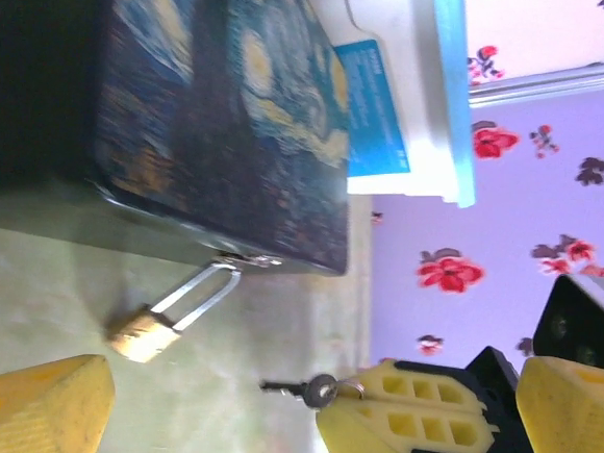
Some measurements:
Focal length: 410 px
The key near <300, 391> — depth? Give it in centimetres. Reply in plain English.
=> 16.2cm or so.
Pixel <309, 209> vs pixel <217, 139>: is the first one farther from the camera?
=> Yes
how far away is pixel <181, 30> from the camera in this shot
Give it in centimetres. Reply in plain English.
=> It's roughly 14.8cm from the lens.
At what distance from the camera does pixel <328, 210> appear? Give it in centimetres. Reply in plain English.
=> 28.4cm, roughly.
Nearer to camera: pixel <274, 301>, or pixel <254, 14>? Reply in plain English.
=> I'd say pixel <254, 14>.
Roughly how far is pixel <274, 301> from the key near <300, 391> in the actual scene? Give it in centimetres. Reply in plain English.
=> Somewhere around 22.9cm.
Can you measure pixel <261, 176> to pixel <309, 209>? Give it in centimetres. Reply in plain English.
=> Around 6.1cm.
